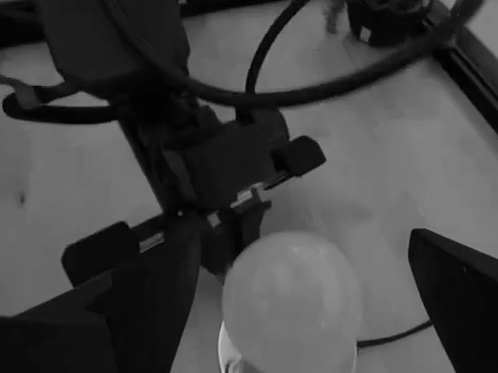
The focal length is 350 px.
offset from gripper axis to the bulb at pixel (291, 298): Left by 0.00 metres, down by 0.04 metres.
